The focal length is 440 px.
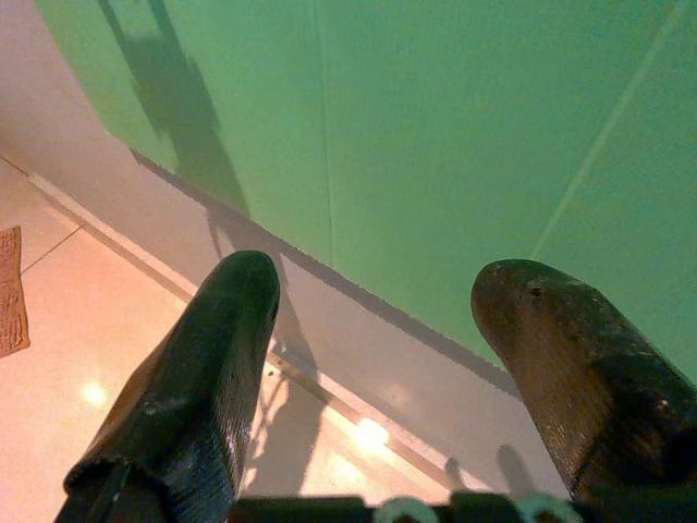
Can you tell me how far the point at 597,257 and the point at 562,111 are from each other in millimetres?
64

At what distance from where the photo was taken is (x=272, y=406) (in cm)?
75.6

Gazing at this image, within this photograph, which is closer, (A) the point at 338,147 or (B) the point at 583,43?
(B) the point at 583,43

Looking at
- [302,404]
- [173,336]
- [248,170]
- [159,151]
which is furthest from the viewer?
[302,404]

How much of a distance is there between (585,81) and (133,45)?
10.93 inches

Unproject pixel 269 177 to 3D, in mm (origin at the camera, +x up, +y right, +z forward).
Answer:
(52, -45, 296)

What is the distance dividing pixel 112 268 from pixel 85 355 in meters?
0.188

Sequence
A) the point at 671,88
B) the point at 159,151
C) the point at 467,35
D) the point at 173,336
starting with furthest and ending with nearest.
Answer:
the point at 159,151 > the point at 467,35 > the point at 671,88 > the point at 173,336

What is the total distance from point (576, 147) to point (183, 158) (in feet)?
1.001

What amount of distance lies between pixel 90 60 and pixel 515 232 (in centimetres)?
34.5

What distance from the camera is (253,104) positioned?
0.823 ft

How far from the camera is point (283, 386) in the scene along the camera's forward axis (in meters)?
0.773

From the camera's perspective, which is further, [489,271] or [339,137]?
[339,137]

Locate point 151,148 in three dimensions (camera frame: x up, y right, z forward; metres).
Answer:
(0.094, -0.165, 0.395)

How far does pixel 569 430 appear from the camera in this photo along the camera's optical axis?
6.9 cm

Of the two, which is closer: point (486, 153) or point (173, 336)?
point (173, 336)

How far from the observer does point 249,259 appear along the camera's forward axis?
0.096m

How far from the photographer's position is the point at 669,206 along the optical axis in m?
0.142

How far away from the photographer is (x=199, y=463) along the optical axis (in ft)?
0.194

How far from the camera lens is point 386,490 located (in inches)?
26.45

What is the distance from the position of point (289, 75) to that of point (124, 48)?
0.517ft

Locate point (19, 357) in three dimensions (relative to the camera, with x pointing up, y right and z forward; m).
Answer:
(-0.199, -0.600, 0.838)

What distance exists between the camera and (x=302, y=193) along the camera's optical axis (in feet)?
0.928
